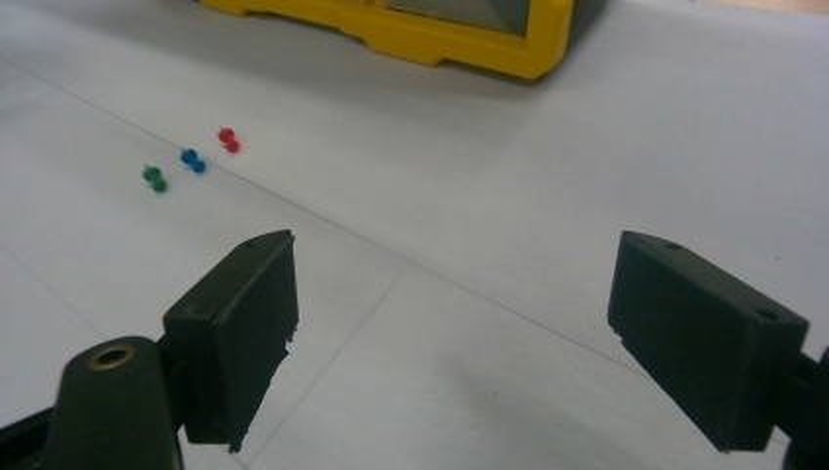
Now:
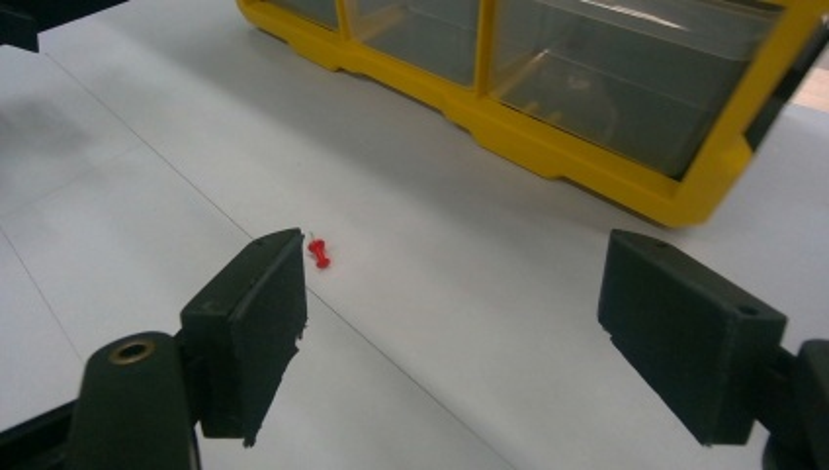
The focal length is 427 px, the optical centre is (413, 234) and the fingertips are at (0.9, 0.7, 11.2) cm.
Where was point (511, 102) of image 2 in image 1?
[396, 5]
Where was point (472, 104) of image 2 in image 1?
[361, 12]
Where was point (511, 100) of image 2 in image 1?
[395, 4]
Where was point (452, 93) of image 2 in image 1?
[344, 6]
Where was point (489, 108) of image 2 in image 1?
[376, 12]
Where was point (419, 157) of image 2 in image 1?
[321, 67]
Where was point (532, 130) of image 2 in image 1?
[413, 21]
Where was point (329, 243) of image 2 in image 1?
[240, 135]
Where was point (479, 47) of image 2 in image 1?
out of view
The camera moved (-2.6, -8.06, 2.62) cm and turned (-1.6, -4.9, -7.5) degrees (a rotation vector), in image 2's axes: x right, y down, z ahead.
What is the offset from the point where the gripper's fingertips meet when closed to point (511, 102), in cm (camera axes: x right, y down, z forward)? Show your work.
In image 1: (396, 5)
Lens distortion: small
With the camera's turn undone = (396, 5) rotated by (1.6, 4.9, 7.5) degrees = (464, -9)
Shift in y = -9 - 102 = -111 px
Pixels from centre = -9 - 234 = -243 px
Depth = (focal length * move down - pixels from centre * move ahead) / shift = (427 * (-8.06) - (-243) * 2.62) / (-111) = (-3441.62 - (-636.66)) / (-111) = -2804.96 / (-111) = 25.3 cm
Right of the camera = (x - centre x) * depth / focal length = (511 - 413) * 25.3 / 427 = 5.8 cm
Down from the camera = (y - centre y) * depth / focal length = (102 - 234) * 25.3 / 427 = -7.8 cm
From the fingertips = (right, down, depth) - fingertips = (5.8, -7.8, 25.3) - (0.9, 0.7, 11.2) = (4.9, -8.5, 14.1) cm
Is that point where the fingertips would close? no
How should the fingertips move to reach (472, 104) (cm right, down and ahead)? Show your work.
In image 1: (361, 12)
Lens distortion: small
With the camera's turn undone = (361, 12) rotated by (1.6, 4.9, 7.5) degrees = (428, -5)
Shift in y = -5 - 104 = -109 px
Pixels from centre = -5 - 234 = -239 px
Depth = (focal length * move down - pixels from centre * move ahead) / shift = (427 * (-8.06) - (-239) * 2.62) / (-109) = (-3441.62 - (-626.18)) / (-109) = -2815.44 / (-109) = 25.8 cm
Right of the camera = (x - centre x) * depth / focal length = (472 - 413) * 25.8 / 427 = 3.6 cm
Down from the camera = (y - centre y) * depth / focal length = (104 - 234) * 25.8 / 427 = -7.9 cm
From the fingertips = (right, down, depth) - fingertips = (3.6, -7.9, 25.8) - (0.9, 0.7, 11.2) = (2.7, -8.6, 14.6) cm
Is that point where the fingertips would close? no
